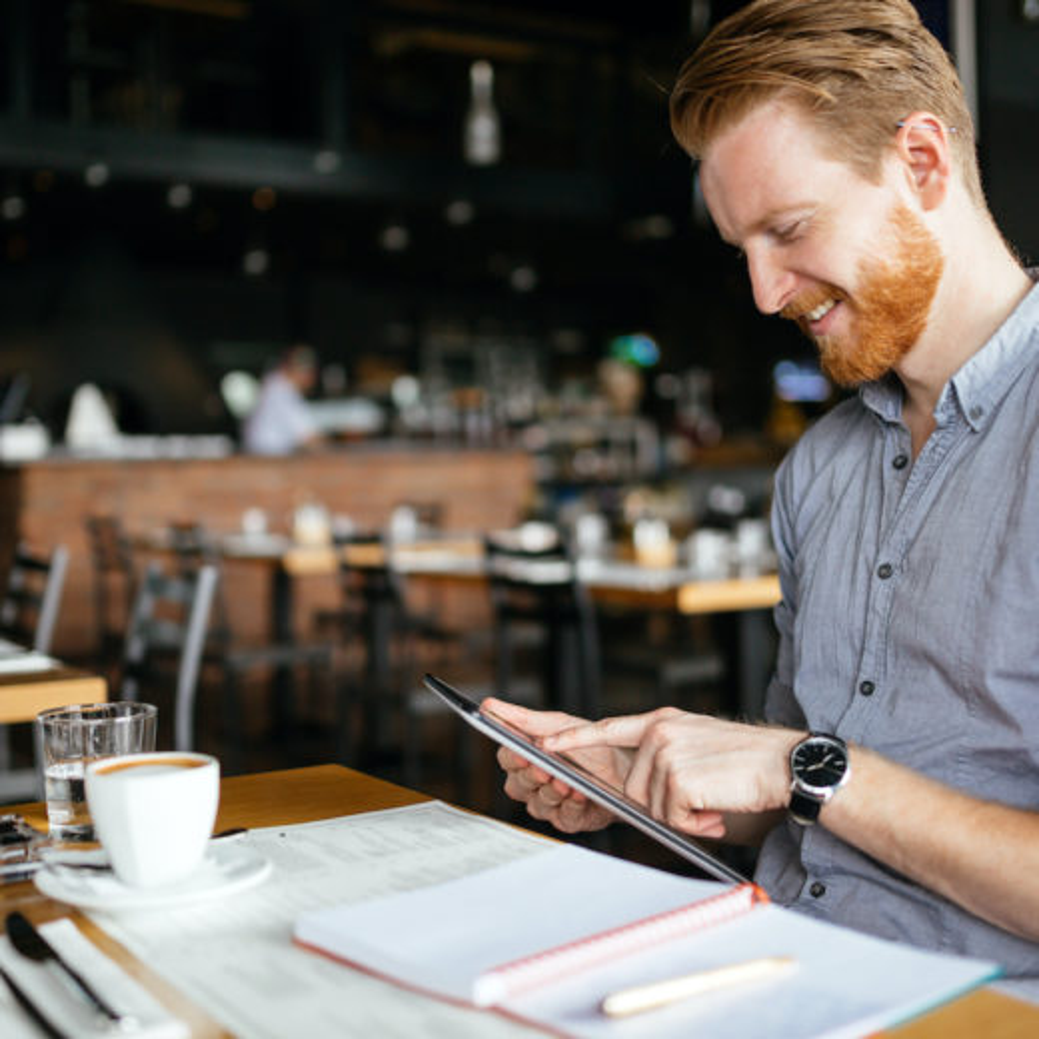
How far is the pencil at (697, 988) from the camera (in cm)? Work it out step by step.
Edge pixels: (601, 1010), (793, 960)
Actual span across the view ≈ 11.0 cm
Span in pixels = √((793 - 601)² + (1010 - 960)²) = 198 px
Focal length ≈ 1340 px
Distance = focal length · actual span / span in pixels = 1340 · 11.0 / 198 = 74.4 cm
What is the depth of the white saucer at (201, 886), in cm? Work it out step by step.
Edge pixels: (36, 887), (272, 865)
Actual span across the view ≈ 17.0 cm
Span in pixels = √((272 - 36)² + (887 - 865)²) = 237 px
Distance = focal length · actual span / span in pixels = 1340 · 17.0 / 237 = 96.1 cm
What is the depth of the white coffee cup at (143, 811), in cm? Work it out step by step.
Edge pixels: (152, 752), (152, 886)
Actual span across the view ≈ 9.3 cm
Span in pixels = 886 - 752 = 134 px
Distance = focal length · actual span / span in pixels = 1340 · 9.3 / 134 = 93.0 cm
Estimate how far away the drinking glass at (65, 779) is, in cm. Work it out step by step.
Edge pixels: (91, 704), (91, 840)
Actual span across the view ≈ 11.8 cm
Span in pixels = 840 - 704 = 136 px
Distance = focal length · actual span / span in pixels = 1340 · 11.8 / 136 = 116.3 cm
